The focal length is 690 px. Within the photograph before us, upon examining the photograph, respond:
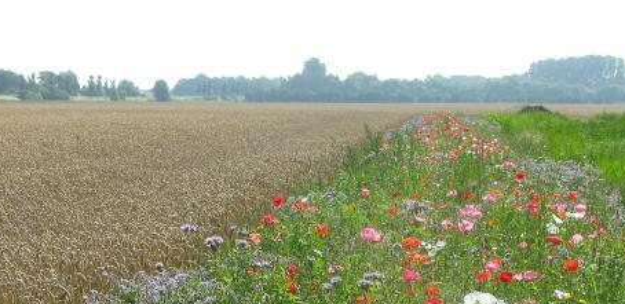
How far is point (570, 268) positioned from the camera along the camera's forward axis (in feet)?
13.9

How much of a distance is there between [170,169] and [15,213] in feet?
20.6

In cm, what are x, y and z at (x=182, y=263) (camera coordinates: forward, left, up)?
(782, 142, -122)

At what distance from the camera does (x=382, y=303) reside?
182 inches

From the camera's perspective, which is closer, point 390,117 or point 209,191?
point 209,191

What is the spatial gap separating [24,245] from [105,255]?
4.15 ft

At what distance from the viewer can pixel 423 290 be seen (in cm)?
497

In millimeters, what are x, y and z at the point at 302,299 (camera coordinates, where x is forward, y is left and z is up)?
(5257, 70, -1104)

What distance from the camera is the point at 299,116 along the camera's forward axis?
58.8 metres

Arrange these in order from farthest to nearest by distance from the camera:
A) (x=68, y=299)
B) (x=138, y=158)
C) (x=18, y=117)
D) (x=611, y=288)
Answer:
(x=18, y=117) → (x=138, y=158) → (x=68, y=299) → (x=611, y=288)

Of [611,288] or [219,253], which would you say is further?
[219,253]

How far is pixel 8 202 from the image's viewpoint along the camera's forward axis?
11832mm

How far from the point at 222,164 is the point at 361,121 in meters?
28.8

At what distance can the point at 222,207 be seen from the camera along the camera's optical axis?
34.7ft

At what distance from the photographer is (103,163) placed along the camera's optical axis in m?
18.7

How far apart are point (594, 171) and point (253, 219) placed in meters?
6.23

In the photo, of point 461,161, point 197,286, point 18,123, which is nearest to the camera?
point 197,286

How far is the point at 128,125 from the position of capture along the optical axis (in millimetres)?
39158

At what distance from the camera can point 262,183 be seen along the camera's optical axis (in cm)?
1334

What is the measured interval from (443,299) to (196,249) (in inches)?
162

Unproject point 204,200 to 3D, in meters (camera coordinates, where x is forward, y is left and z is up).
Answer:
(11.25, 1.70, -0.76)

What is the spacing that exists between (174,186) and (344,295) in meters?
8.78

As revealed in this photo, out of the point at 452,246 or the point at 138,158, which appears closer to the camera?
the point at 452,246
